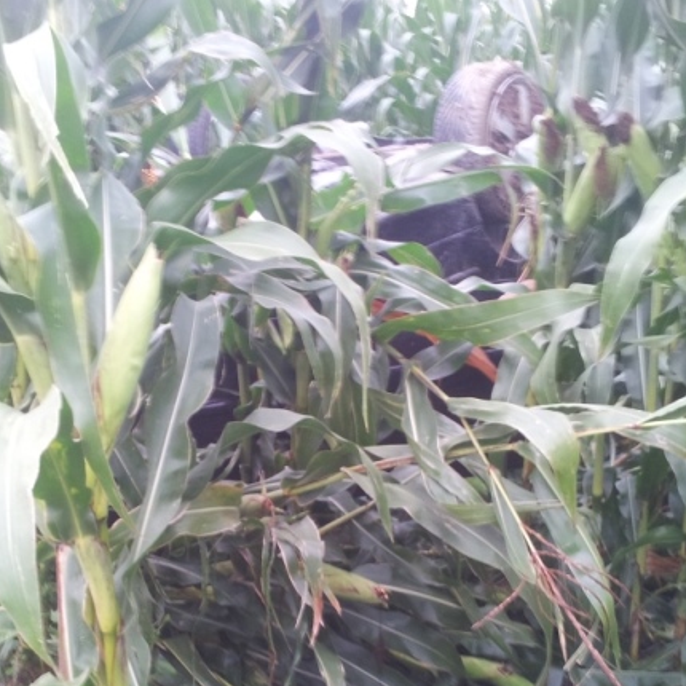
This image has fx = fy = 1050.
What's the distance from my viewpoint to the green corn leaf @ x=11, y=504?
54 in
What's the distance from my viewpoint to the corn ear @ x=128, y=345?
63 in
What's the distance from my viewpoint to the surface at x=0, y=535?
54 in
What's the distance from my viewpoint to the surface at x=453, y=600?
96 in
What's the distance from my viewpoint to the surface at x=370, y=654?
98 in
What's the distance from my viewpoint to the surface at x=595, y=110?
94 in
